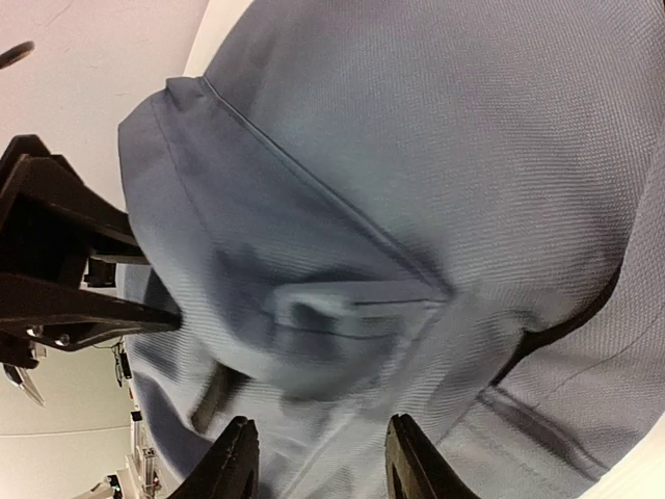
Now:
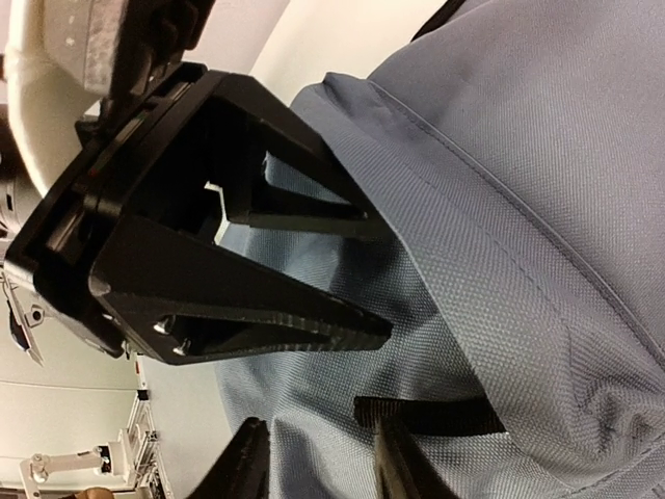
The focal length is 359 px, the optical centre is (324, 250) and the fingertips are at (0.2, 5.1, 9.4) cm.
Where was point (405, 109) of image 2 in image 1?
[214, 94]
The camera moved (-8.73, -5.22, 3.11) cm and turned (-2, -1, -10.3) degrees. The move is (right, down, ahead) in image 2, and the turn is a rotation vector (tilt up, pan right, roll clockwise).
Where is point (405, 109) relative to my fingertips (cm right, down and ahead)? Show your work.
Match in image 1: (214, 94)
Lens distortion: too large to triangulate
Estimated depth ≈ 16.4 cm
Right of the camera ≈ 4.0 cm
Down from the camera ≈ -6.9 cm
From the fingertips = (right, down, depth) - fingertips = (4.0, -6.9, 16.4) - (0.2, 5.1, 9.4) = (3.8, -12.0, 7.0) cm
Would closing now pinch that exact spot? no
